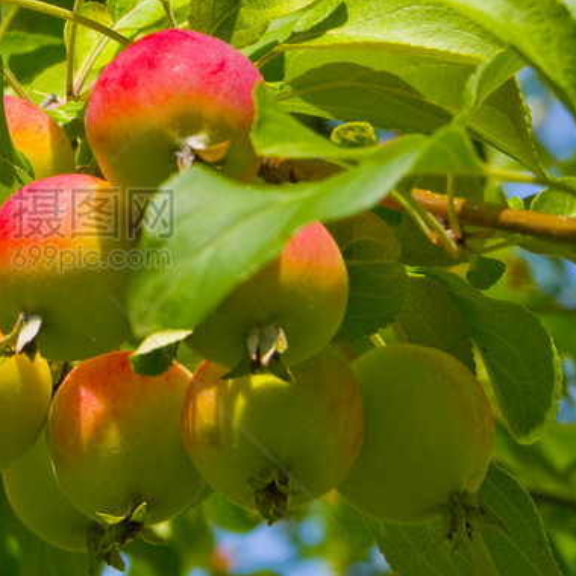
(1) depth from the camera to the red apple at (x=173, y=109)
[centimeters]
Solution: 38.9 centimetres
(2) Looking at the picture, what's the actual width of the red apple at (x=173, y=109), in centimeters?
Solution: 3.9 centimetres
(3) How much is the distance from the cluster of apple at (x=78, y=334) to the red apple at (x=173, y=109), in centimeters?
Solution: 5.1 centimetres
